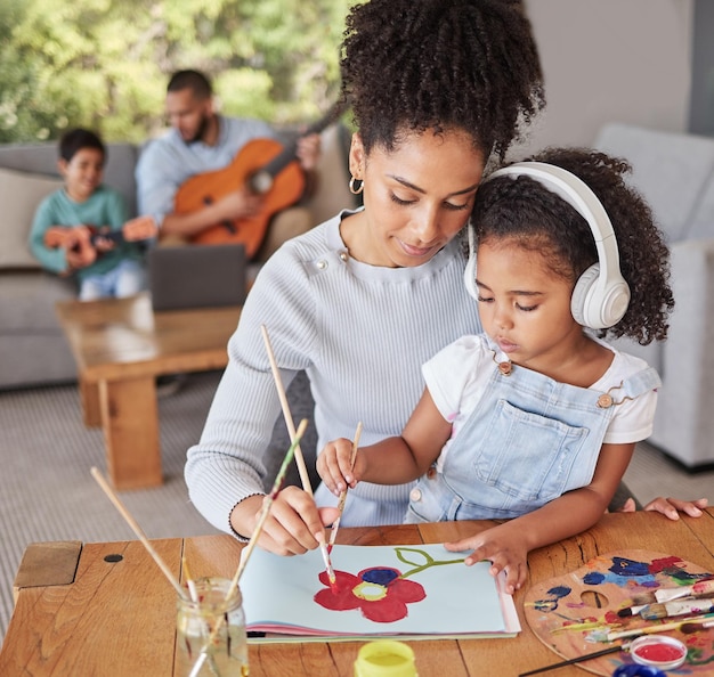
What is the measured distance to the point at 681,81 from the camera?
15.6 ft

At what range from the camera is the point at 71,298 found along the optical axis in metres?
3.68

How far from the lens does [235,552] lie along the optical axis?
1.13 m

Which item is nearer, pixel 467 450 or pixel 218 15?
pixel 467 450

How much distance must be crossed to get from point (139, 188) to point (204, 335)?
141 cm

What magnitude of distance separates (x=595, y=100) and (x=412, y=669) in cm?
437

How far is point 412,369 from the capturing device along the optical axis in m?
1.41

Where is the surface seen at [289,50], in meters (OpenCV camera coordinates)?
(-0.34, -1.42, 4.93)

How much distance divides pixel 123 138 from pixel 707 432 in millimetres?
3188

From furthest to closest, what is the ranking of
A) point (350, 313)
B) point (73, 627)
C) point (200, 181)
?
point (200, 181)
point (350, 313)
point (73, 627)

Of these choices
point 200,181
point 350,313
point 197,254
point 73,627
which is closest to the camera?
point 73,627

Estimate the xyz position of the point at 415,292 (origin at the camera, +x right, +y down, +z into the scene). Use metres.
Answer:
(0.08, -0.07, 1.41)

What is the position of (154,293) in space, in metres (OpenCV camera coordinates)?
(-0.63, -0.14, 3.11)

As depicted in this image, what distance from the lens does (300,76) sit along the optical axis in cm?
498

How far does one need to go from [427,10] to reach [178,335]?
5.97 ft

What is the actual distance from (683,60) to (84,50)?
2.82m

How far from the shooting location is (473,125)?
1.18m

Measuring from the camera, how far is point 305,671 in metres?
0.91

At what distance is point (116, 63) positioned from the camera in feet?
15.5

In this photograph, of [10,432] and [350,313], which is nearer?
[350,313]

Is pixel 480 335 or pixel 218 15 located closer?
pixel 480 335

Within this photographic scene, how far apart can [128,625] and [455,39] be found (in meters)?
0.74

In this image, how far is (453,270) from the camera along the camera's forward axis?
1431 millimetres
